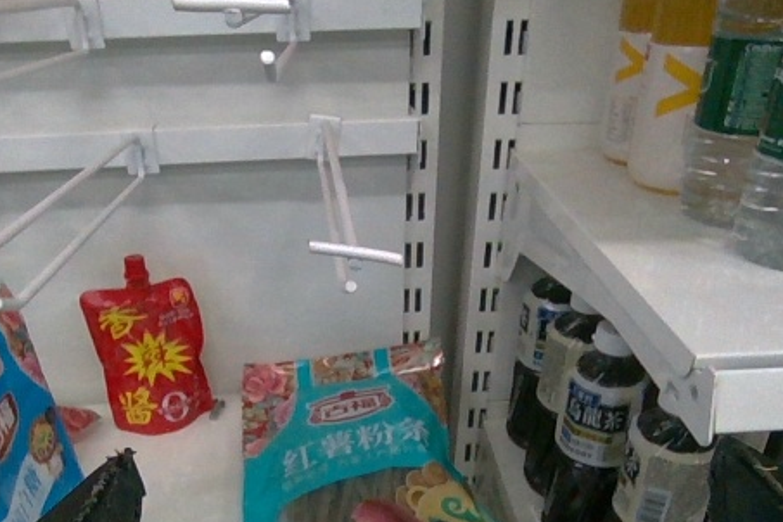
Prompt: Planning a pinch grasp: is the red pouch at column 144, row 324 narrower than the 0.2 m finger gap? True or false?
Response: True

